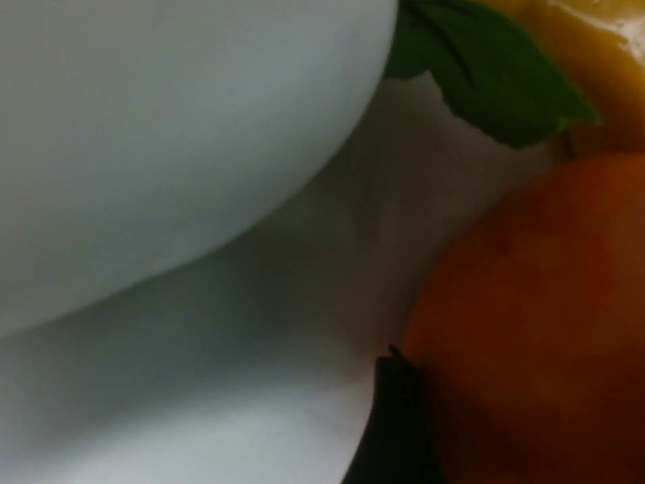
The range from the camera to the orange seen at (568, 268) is 98 mm.
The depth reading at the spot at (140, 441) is 116 mm.
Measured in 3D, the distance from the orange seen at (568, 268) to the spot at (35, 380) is 92 mm.
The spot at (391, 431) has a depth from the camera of 86 mm.
